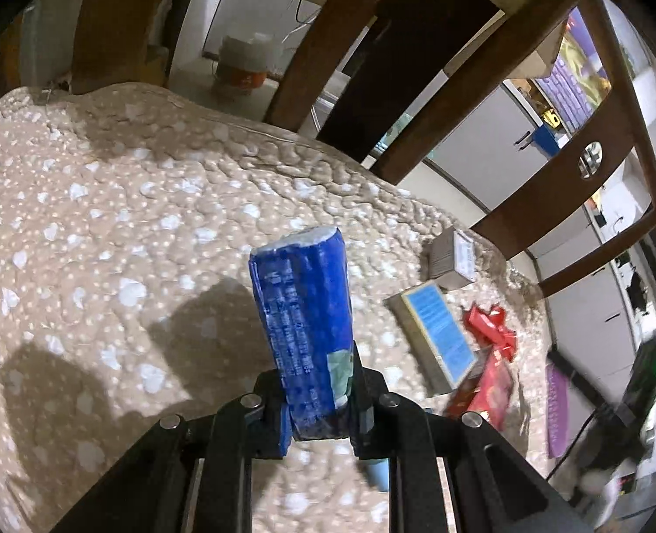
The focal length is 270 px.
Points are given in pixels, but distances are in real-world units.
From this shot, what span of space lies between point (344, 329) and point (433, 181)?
5.023 ft

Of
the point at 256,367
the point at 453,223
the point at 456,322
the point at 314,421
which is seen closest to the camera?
the point at 314,421

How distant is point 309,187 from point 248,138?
0.065 m

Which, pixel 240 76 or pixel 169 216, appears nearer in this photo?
pixel 169 216

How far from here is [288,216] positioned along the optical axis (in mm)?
197

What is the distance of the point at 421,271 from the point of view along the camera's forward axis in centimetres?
24.6

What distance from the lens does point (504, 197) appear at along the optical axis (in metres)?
1.493

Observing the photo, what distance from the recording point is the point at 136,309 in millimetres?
113

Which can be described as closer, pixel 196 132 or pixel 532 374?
pixel 196 132

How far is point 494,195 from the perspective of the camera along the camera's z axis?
1.511 meters

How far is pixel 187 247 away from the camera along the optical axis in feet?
0.479

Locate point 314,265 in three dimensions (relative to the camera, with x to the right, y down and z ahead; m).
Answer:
(-0.003, 0.000, 0.069)

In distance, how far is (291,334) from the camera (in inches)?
2.93

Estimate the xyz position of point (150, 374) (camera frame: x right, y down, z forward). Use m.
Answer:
(-0.086, 0.051, 0.101)

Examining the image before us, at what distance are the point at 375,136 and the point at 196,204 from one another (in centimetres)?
16.3

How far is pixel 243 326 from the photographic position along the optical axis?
5.37 inches

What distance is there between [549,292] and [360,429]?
1.480 feet

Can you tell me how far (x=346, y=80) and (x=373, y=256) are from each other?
808 mm

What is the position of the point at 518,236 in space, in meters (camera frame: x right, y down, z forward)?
(0.240, -0.041, 0.275)

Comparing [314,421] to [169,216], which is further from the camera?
[169,216]

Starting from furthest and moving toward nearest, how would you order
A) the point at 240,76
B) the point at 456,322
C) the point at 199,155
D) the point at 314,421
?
the point at 240,76
the point at 456,322
the point at 199,155
the point at 314,421

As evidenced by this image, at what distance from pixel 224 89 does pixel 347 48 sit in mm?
1000

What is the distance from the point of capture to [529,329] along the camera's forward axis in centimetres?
33.0
